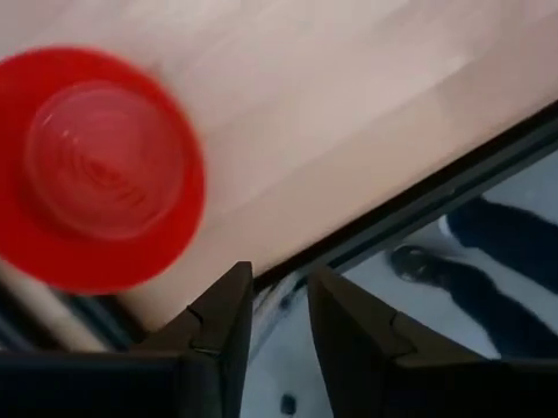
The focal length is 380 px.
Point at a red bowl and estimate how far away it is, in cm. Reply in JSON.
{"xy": [76, 167], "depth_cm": 22.4}
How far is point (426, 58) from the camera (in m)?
0.22
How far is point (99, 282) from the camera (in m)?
0.21
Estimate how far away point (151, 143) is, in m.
0.22
